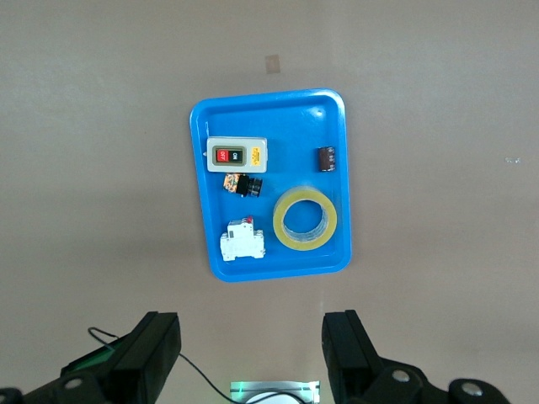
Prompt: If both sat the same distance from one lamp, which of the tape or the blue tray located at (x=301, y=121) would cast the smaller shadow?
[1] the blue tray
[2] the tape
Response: [2] the tape

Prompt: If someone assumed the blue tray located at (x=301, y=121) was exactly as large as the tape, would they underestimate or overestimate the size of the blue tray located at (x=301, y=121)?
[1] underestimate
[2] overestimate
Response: [1] underestimate

